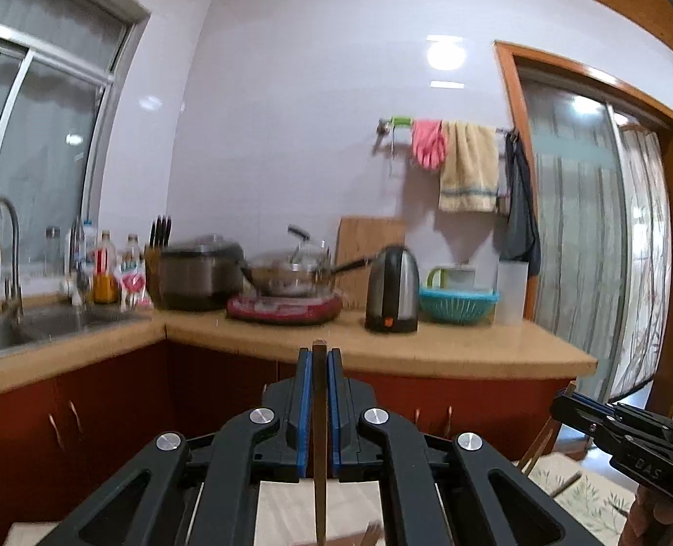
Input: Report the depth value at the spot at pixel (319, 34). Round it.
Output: approximately 118 cm
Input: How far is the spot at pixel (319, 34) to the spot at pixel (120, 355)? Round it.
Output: approximately 161 cm
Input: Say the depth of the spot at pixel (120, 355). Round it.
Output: approximately 57 cm
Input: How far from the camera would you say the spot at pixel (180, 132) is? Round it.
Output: approximately 137 cm
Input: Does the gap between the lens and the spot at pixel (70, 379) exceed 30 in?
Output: no
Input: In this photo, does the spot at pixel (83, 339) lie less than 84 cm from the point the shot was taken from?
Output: yes
